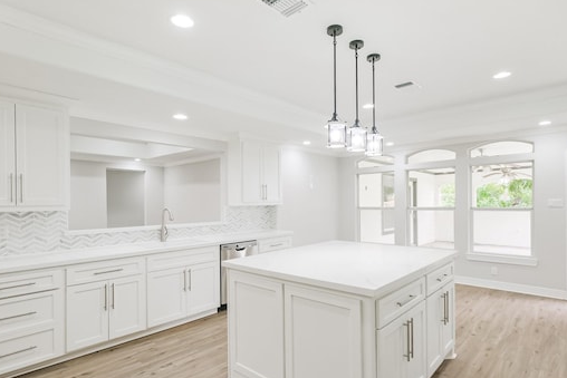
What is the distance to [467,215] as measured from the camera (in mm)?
5310

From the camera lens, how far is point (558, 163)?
4.56 meters

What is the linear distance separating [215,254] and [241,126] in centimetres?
164

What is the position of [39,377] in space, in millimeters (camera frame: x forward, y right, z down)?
(2713, -1951, 1515)

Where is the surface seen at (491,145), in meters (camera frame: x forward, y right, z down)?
(5.18, 3.25, -0.67)

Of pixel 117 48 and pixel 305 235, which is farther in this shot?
pixel 305 235

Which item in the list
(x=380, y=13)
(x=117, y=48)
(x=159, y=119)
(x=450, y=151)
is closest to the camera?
(x=380, y=13)

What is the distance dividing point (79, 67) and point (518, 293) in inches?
233

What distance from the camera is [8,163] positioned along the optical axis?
9.51 ft

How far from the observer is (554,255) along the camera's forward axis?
15.0ft

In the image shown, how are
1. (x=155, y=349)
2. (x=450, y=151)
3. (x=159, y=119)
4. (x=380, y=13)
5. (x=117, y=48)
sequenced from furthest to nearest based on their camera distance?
(x=450, y=151) > (x=159, y=119) > (x=155, y=349) > (x=117, y=48) > (x=380, y=13)

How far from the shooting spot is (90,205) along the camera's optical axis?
373 centimetres

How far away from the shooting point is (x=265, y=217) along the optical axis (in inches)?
217

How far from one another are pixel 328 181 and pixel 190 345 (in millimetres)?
4360

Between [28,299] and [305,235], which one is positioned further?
[305,235]

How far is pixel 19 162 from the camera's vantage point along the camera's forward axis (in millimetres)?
2952

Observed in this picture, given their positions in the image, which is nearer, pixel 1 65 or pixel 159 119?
pixel 1 65

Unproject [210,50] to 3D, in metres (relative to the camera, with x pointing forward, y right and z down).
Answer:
(2.80, -0.59, -1.12)

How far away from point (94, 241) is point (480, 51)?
13.6 feet

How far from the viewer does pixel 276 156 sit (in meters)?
5.33

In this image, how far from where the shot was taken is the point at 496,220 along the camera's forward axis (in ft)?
17.0

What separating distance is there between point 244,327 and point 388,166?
15.5 ft

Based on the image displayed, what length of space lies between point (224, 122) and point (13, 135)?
1.98 m
